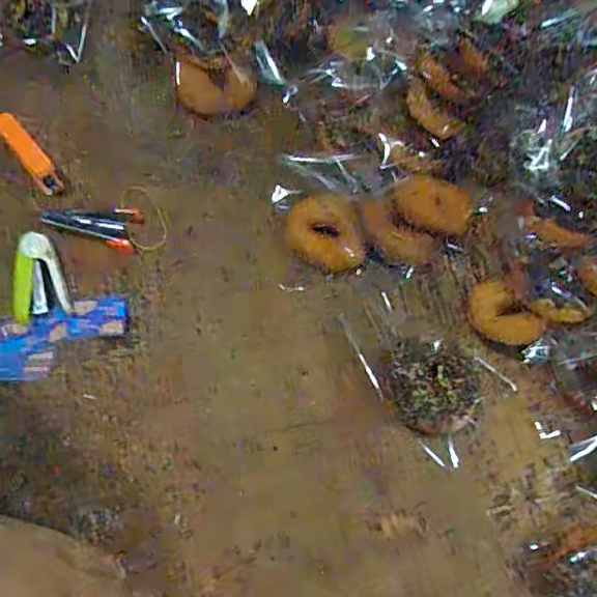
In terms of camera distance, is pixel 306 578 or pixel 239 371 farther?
pixel 239 371

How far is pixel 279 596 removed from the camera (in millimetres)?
507

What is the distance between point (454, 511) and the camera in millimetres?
541

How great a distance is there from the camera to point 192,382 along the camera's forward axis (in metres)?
0.574

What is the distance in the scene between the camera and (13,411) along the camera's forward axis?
534 mm

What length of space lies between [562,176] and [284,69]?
1.032ft

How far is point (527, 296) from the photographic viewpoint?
0.583 m

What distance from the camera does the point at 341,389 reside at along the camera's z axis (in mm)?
574

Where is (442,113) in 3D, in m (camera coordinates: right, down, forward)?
(0.153, -0.197, 0.631)

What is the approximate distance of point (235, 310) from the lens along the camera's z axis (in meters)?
0.596

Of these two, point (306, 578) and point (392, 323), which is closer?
point (306, 578)

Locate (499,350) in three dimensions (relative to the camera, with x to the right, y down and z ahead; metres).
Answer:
(0.197, 0.051, 0.581)

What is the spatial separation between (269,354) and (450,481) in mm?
207

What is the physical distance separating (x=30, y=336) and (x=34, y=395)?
60 mm

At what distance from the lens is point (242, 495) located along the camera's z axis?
53.2cm

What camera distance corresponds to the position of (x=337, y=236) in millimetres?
617

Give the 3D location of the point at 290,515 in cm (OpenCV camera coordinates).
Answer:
(-0.7, 19.3, 52.8)

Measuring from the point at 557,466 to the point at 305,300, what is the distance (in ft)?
0.944

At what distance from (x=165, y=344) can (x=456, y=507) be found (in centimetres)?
31.4

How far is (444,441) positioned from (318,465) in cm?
12.0
